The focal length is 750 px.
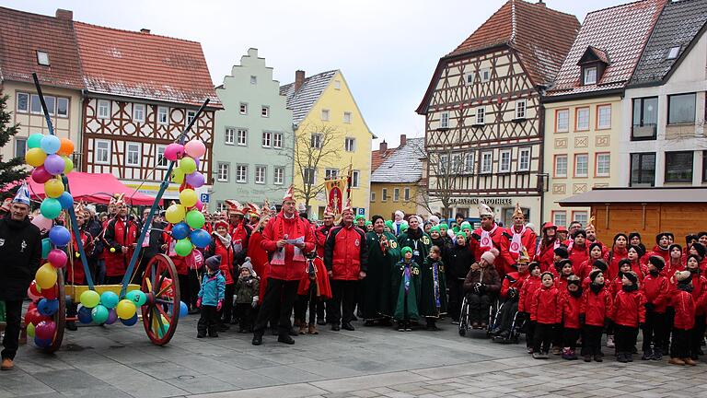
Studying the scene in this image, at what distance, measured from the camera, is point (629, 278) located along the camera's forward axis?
33.2ft

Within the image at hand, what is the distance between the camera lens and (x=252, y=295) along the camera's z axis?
432 inches

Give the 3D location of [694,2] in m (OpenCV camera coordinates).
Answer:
(15.90, -9.16, 35.19)

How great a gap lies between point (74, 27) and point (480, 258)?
3460 cm

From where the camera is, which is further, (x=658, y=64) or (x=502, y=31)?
(x=502, y=31)

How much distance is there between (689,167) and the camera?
1308 inches

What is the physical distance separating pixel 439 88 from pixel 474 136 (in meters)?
3.95

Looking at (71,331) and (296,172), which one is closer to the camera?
(71,331)

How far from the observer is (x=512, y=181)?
39.4 metres

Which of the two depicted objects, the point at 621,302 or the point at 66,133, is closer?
the point at 621,302

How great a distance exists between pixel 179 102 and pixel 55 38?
23.3 ft

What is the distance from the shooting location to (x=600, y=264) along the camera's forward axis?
34.3ft

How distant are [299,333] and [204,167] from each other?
32775mm

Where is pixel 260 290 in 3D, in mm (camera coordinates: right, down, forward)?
(-1345, 1331, 10969)

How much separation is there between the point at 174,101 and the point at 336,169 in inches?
554

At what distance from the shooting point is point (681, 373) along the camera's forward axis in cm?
932

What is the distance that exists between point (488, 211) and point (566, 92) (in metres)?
26.7

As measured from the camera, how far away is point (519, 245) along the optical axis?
12.2m

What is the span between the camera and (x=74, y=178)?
72.7ft

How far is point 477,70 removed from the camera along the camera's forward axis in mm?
41469

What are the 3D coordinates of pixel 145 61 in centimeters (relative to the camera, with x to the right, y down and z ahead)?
(-1160, -769, 4216)

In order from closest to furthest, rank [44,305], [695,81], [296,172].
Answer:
1. [44,305]
2. [695,81]
3. [296,172]

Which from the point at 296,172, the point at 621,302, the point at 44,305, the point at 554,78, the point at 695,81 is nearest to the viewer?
the point at 44,305
